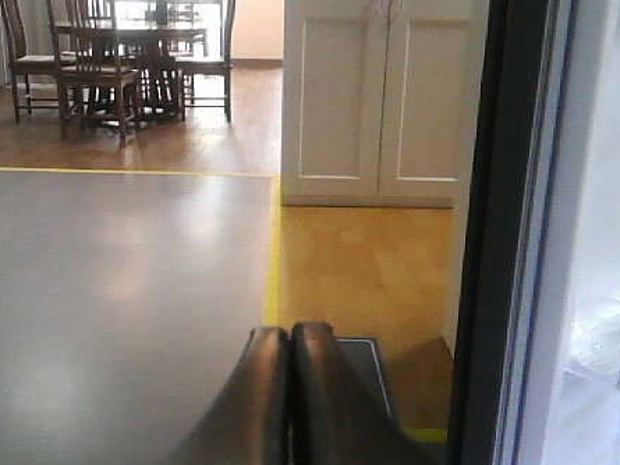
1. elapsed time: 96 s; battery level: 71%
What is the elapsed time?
The elapsed time is 96 seconds.
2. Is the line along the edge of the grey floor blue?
No, the line along the edge of the grey floor is yellow.
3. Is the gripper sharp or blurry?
Blurry.
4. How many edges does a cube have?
A cube has 12 edges.
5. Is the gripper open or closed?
It looks closed.
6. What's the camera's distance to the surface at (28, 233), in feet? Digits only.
9.9
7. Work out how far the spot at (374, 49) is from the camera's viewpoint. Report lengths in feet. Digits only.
10.8
